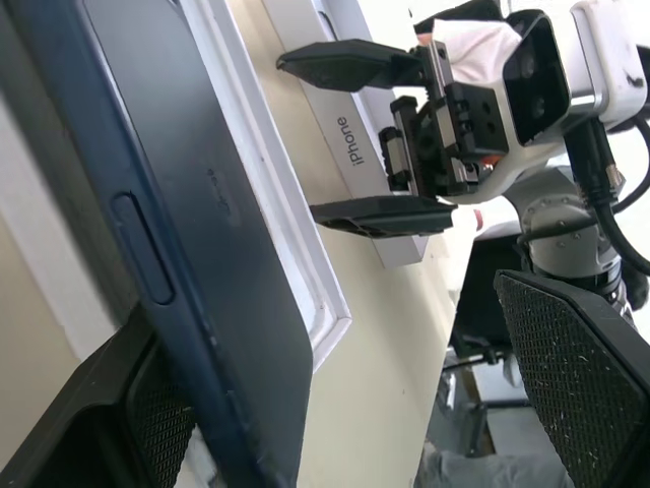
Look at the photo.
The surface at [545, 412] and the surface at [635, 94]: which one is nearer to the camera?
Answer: the surface at [545, 412]
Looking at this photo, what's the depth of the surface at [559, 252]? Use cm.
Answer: 28.0 cm
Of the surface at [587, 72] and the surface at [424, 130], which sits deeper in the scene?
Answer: the surface at [424, 130]
